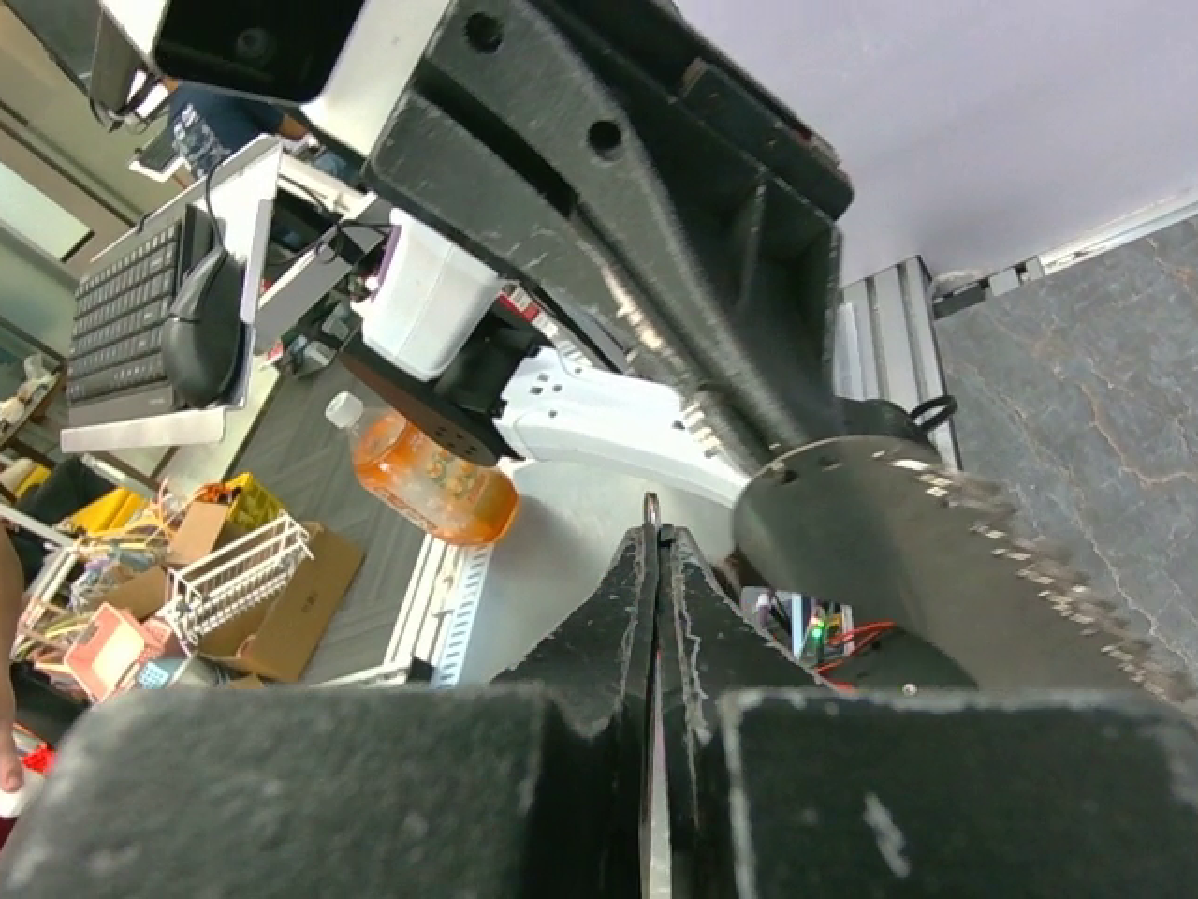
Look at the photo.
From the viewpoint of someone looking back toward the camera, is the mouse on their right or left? Right
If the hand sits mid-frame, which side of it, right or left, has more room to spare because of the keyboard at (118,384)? Right
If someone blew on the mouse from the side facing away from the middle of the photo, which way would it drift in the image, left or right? Right
